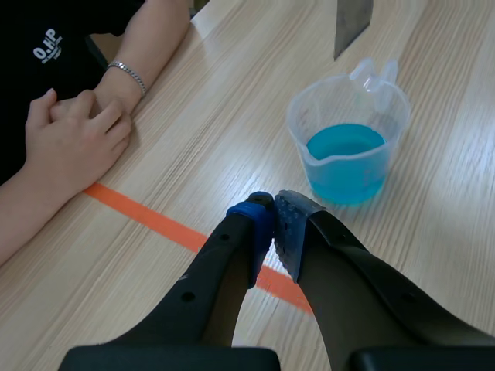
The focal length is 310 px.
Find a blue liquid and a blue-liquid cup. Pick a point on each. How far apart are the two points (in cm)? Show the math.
Blue liquid: pixel (348, 182), depth: about 25.0 cm
Blue-liquid cup: pixel (348, 120), depth: about 29.7 cm
Gap across the image: about 6.4 cm
Depth gap = 29.7 - 25.0 = 4.7 cm
Distance = sqrt(gap across the image^2 + depth gap^2) = sqrt(6.4^2 + 4.7^2) = 7.9 cm
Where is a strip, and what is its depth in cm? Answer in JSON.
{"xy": [272, 281], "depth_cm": 26.7}
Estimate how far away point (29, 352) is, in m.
0.290
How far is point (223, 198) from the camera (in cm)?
33.1
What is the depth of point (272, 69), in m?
0.432
